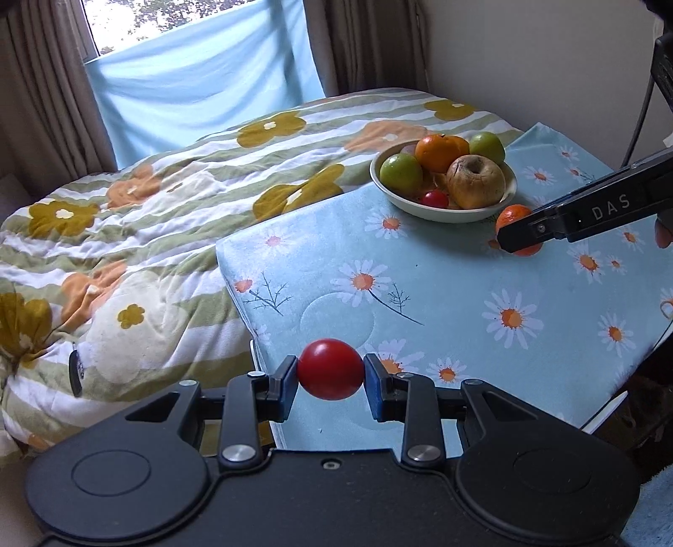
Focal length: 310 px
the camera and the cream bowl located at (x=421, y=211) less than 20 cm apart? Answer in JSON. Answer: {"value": false}
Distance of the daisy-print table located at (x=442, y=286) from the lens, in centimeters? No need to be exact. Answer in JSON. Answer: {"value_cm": 30}
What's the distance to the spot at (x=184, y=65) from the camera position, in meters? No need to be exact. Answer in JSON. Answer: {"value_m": 1.06}
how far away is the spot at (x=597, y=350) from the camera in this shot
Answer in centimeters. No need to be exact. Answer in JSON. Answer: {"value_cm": 22}
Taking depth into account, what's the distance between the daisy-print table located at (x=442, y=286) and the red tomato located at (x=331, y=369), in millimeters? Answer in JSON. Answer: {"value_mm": 200}
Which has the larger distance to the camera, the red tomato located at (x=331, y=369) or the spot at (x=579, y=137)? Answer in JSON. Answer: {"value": "spot at (x=579, y=137)"}
